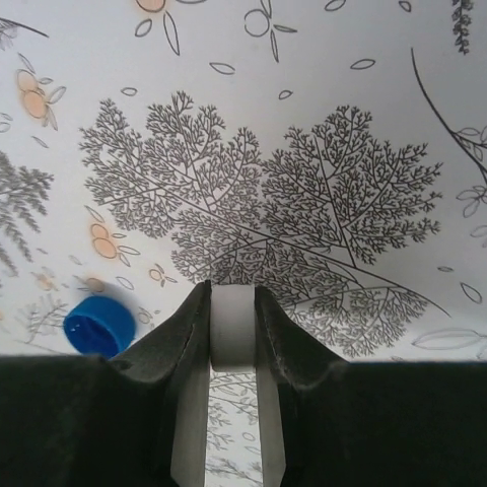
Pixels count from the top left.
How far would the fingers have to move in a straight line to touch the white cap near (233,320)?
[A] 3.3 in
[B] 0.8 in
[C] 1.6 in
B

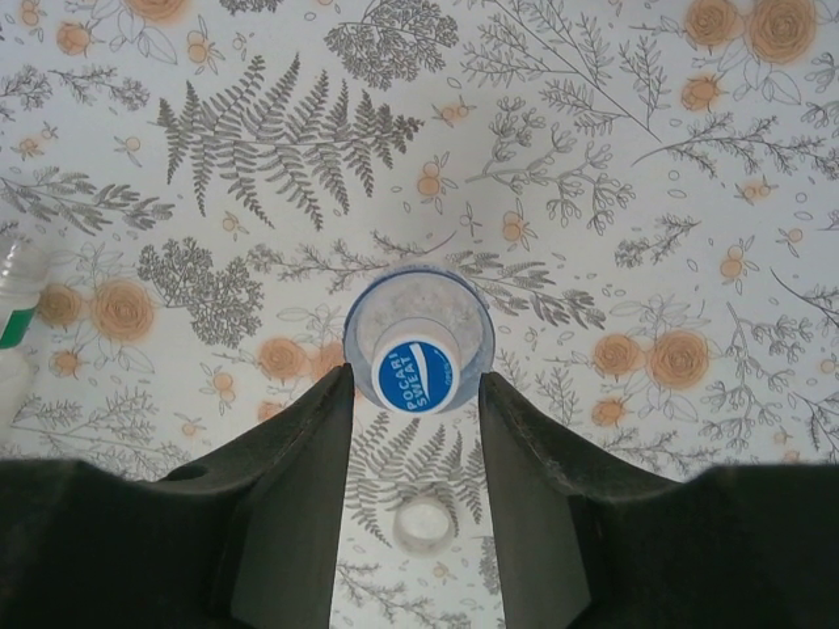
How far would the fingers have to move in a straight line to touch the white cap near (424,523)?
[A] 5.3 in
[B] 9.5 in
B

